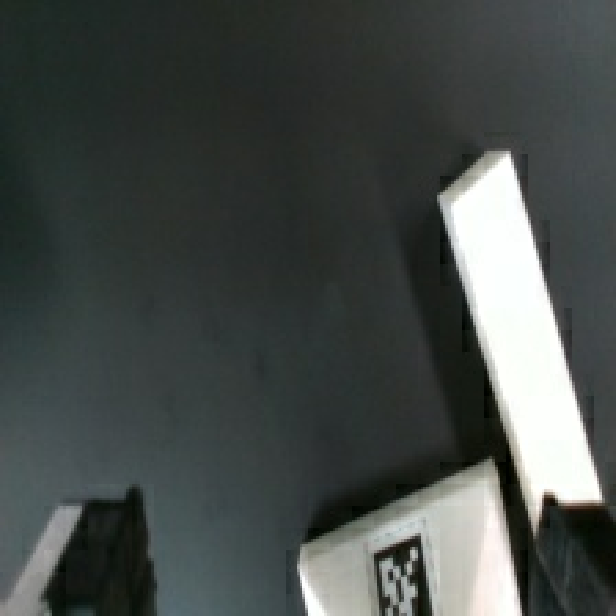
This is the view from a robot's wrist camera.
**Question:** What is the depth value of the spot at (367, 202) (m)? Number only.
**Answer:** 0.175

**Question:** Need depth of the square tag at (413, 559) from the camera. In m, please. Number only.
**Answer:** 0.173

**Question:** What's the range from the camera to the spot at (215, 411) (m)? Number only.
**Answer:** 0.193

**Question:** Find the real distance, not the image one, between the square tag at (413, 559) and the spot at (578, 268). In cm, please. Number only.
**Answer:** 9.0

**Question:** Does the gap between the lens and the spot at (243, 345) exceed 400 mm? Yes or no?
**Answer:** No

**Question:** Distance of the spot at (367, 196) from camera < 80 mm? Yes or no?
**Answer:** No

